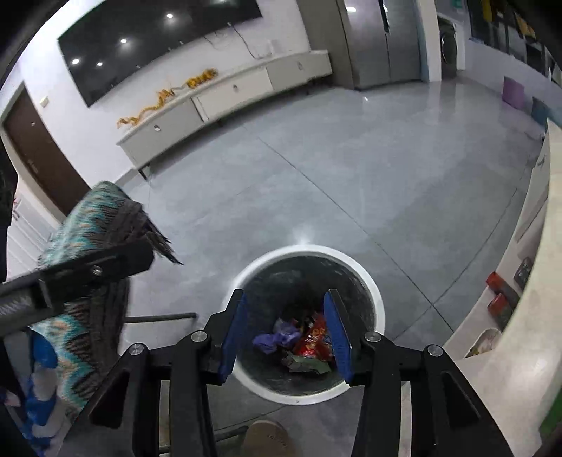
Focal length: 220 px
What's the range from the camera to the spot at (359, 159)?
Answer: 859 millimeters
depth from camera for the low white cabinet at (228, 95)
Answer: 1286 millimeters
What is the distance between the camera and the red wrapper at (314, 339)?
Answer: 377 millimeters
